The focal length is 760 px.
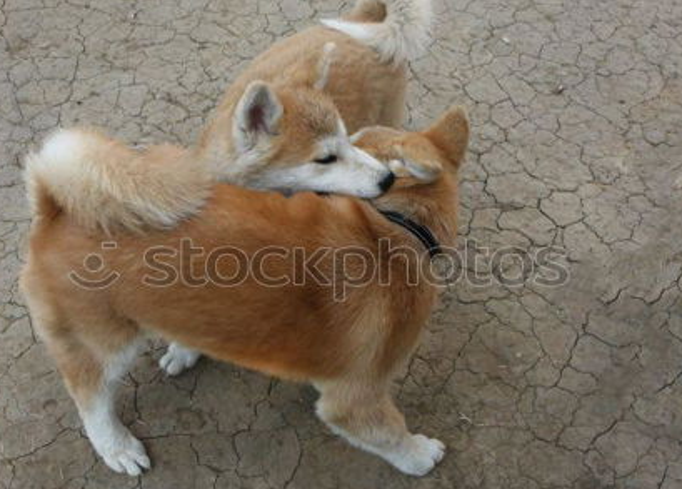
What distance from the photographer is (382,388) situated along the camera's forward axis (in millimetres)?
2660

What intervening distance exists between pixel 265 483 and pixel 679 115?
293 centimetres

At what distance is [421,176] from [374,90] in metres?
0.98

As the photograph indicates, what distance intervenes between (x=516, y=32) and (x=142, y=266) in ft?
10.1

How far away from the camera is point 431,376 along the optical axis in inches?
128

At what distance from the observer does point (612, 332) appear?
336cm

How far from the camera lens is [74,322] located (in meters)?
2.44

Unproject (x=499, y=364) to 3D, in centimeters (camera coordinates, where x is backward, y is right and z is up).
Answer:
(-329, 68, -52)

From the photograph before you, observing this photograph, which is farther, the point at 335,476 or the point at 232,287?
the point at 335,476

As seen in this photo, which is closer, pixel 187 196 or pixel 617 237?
pixel 187 196

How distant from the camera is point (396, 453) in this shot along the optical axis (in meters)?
2.86

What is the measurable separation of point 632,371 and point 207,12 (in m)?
3.12

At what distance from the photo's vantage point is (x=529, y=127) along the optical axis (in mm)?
4112

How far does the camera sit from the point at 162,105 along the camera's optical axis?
413 centimetres

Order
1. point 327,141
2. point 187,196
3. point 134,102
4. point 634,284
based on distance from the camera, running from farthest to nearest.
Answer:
point 134,102, point 634,284, point 327,141, point 187,196

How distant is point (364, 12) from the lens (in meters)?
3.61

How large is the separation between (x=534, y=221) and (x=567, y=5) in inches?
65.9

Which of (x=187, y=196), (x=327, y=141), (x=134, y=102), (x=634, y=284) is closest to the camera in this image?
(x=187, y=196)

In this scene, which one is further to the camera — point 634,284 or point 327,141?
point 634,284

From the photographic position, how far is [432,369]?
328 centimetres

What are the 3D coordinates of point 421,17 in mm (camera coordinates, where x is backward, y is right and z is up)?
(-3391, 351, 997)

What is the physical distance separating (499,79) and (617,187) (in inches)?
36.4

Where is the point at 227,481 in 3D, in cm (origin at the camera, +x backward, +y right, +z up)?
(-294, -45, -93)
